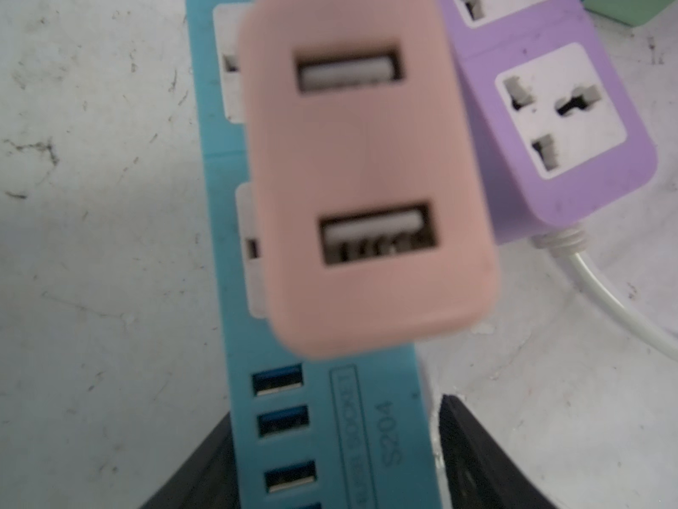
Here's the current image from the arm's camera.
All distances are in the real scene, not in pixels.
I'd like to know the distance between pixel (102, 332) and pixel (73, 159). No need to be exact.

59 millimetres

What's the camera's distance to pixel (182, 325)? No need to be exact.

Its depth is about 103 millimetres.

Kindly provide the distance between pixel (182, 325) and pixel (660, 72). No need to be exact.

Around 229 millimetres.

